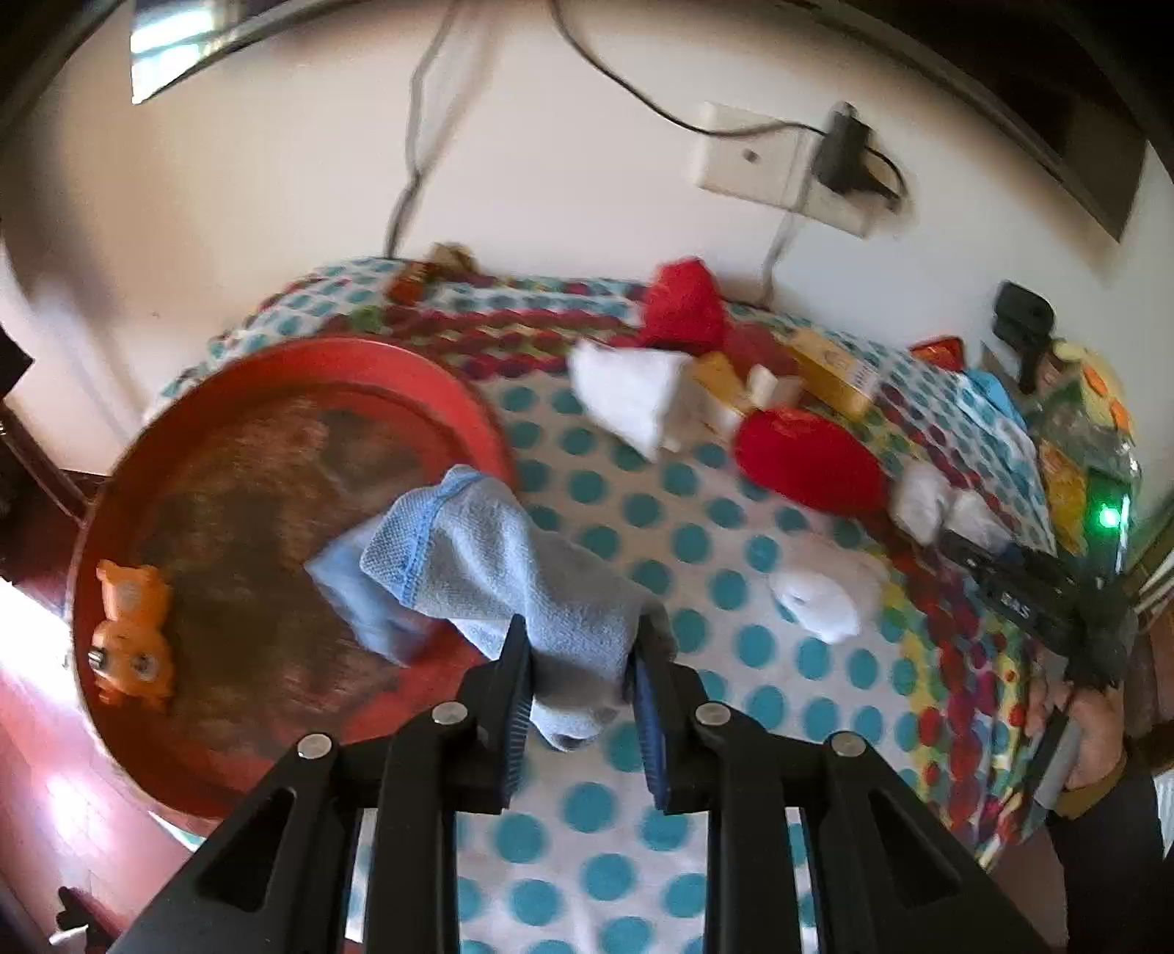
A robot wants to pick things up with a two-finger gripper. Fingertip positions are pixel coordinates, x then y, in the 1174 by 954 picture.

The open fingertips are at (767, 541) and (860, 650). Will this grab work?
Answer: Yes

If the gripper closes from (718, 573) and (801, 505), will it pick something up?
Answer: No

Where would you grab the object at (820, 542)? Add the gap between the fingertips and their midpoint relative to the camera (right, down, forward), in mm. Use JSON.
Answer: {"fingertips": [[798, 664], [837, 539]], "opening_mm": 85, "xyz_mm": [130, 49, 214]}

